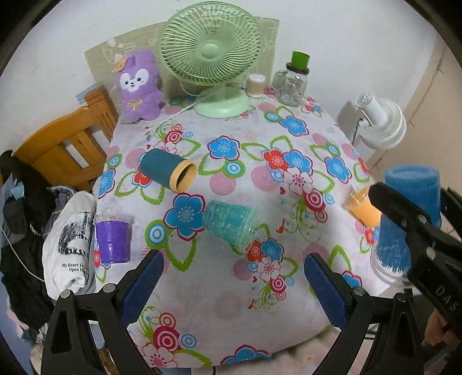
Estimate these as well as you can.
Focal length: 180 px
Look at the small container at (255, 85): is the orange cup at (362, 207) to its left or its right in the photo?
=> Right.
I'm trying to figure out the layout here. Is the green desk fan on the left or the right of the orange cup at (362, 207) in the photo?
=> Left.
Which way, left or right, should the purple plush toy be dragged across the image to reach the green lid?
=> Right.
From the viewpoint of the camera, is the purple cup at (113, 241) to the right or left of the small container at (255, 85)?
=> Left.
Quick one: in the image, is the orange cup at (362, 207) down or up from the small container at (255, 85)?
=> Down.
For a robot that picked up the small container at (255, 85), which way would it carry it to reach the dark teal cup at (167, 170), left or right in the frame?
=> Left.
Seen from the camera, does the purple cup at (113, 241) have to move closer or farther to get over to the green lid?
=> Farther.
